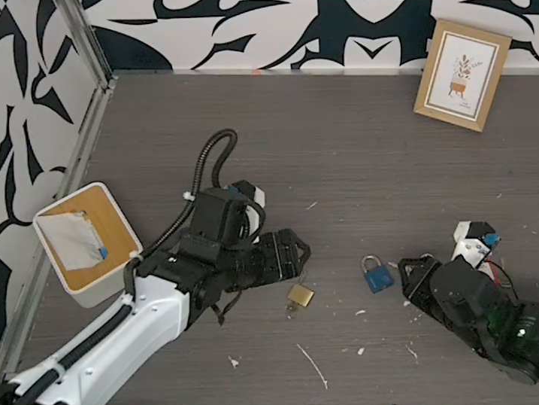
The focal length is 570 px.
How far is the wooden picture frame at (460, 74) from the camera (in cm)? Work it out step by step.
Edge pixels: (445, 120), (475, 28)
Physical size ≈ 18.7 cm
Size in pixels = sqrt((475 - 445)^2 + (120 - 28)^2) = 97 px
Depth = focal length * physical size / size in pixels = 570 * 18.7 / 97 = 109.9 cm
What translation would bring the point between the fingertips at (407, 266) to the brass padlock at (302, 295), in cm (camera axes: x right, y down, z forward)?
-16.3, 6.1, 6.0
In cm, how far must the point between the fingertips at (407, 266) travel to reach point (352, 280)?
11.5
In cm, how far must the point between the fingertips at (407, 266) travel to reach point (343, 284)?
12.5
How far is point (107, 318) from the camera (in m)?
0.527
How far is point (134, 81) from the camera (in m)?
1.244
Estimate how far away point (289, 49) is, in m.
1.236
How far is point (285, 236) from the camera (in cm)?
79.1
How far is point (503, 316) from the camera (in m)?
0.662
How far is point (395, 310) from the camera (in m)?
0.909
